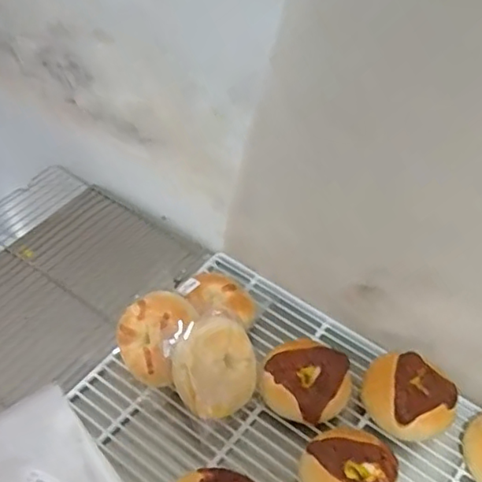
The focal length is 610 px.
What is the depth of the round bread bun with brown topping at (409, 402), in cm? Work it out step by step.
Opposite edges: (360, 396), (458, 396)
Physical size ≈ 11.8 cm
Size in pixels = 458 − 360 = 98 px
Depth = focal length × physical size ÷ size in pixels = 610 × 11.8 ÷ 98 = 73.4 cm
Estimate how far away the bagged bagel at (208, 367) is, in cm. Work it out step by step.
Opposite edges: (213, 314), (213, 420)
Physical size ≈ 12.7 cm
Size in pixels = 420 − 314 = 106 px
Depth = focal length × physical size ÷ size in pixels = 610 × 12.7 ÷ 106 = 73.1 cm
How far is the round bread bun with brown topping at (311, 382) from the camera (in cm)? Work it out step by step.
Opposite edges: (258, 383), (352, 383)
Physical size ≈ 11.6 cm
Size in pixels = 352 − 258 = 94 px
Depth = focal length × physical size ÷ size in pixels = 610 × 11.6 ÷ 94 = 75.3 cm
